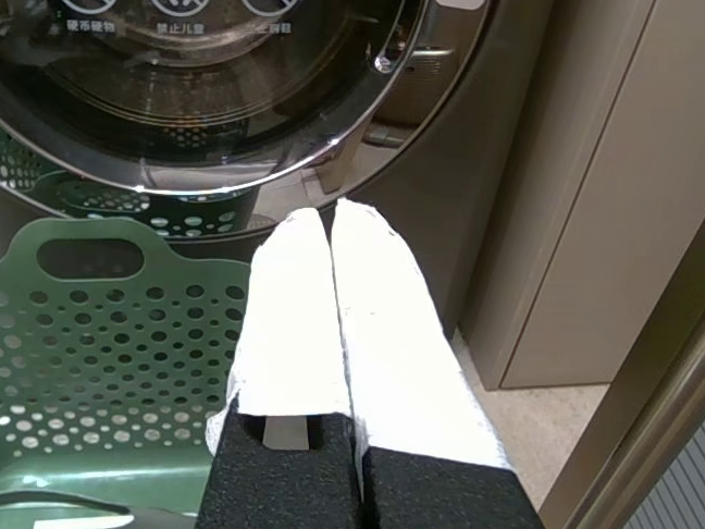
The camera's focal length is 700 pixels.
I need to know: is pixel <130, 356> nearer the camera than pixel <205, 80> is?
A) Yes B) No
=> B
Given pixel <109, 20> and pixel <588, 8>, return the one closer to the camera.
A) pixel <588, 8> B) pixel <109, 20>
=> B
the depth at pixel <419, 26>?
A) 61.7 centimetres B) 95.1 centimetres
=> A
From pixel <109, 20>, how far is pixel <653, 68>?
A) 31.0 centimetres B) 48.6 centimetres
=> B
